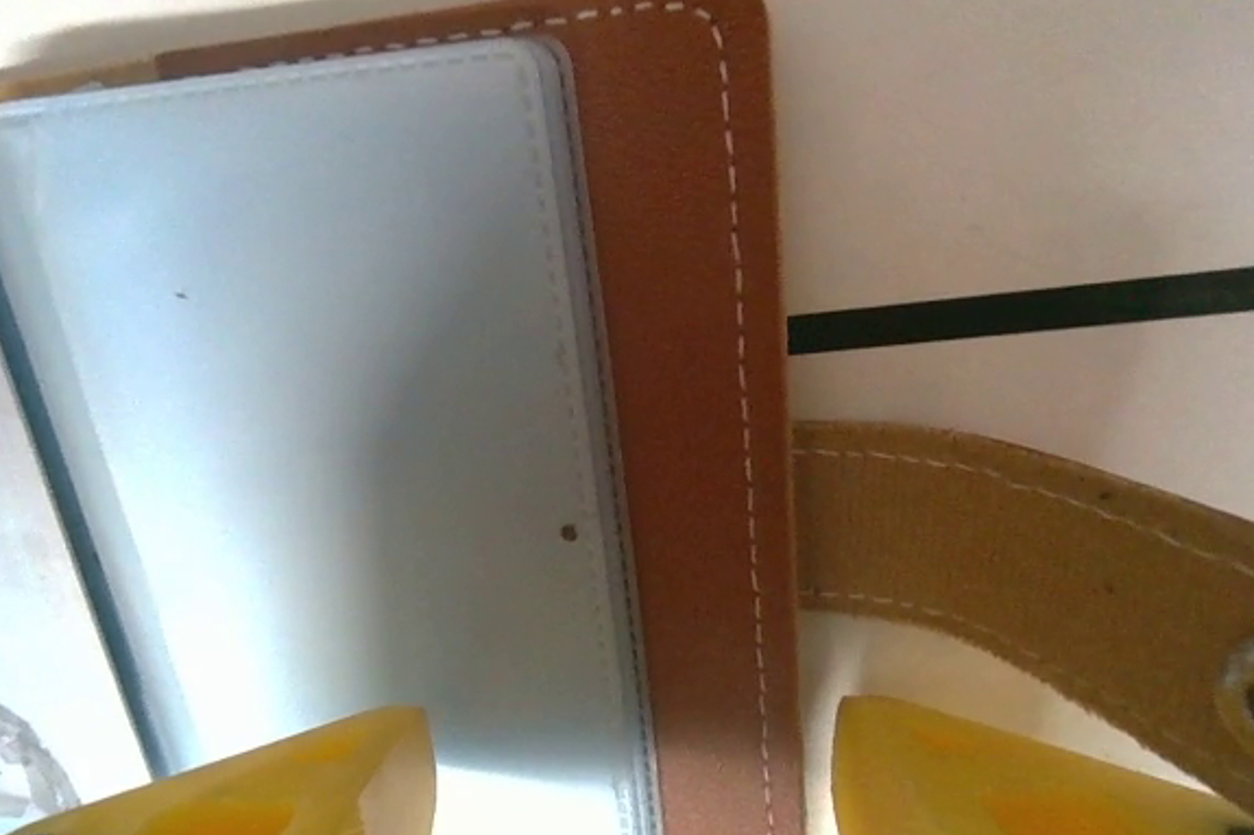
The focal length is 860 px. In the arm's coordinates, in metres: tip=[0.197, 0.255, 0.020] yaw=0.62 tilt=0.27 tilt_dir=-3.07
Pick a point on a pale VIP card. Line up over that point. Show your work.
Pale VIP card: at (25, 729)
Where the gripper would land: (631, 750)
Offset right in the picture ≈ -0.080 m
Offset up in the picture ≈ -0.009 m, after correcting for the viewing angle (in raw pixels, the point is above the landing spot)
Picture right, in the arm's axes = (cos(yaw), sin(yaw)) = (cos(0.62), sin(0.62)) = (0.814, 0.581)
Picture up, in the arm's axes = (-sin(yaw), cos(yaw)) = (-0.581, 0.814)
Move = offset right · picture right + offset up · picture up = -0.080 · (0.814, 0.581) + (-0.009) · (-0.581, 0.814) = (-0.060, -0.054) m
Target = tip + move = (0.197, 0.255) + (-0.060, -0.054) = (0.137, 0.201) m
Length of the move = √((-0.060)² + (-0.054)²) = 0.081 m
Lined up to begin with (within 0.02 m)? 0.081 ≥ 0.02, so no
